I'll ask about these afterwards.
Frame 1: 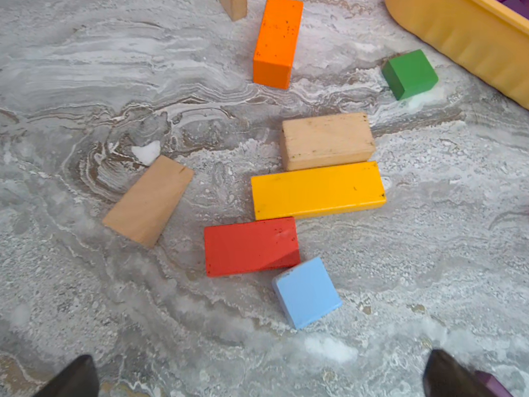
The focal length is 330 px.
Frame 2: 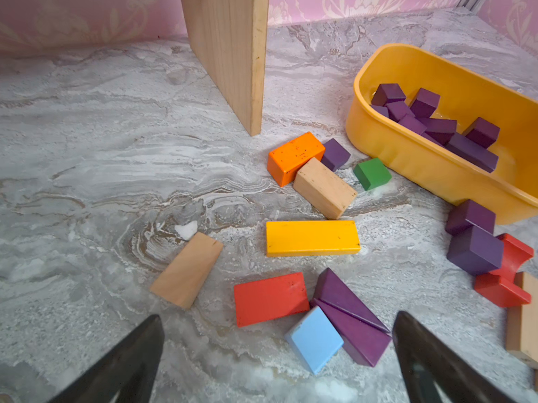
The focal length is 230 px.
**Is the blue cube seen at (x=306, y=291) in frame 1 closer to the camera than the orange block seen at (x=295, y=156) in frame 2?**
Yes

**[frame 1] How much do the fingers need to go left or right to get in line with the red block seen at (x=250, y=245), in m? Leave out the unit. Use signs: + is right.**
-0.008

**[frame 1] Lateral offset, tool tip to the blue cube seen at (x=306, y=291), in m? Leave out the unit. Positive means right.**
0.025

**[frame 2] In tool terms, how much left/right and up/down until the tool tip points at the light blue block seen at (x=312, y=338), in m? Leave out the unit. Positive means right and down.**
[0.024, 0.079]

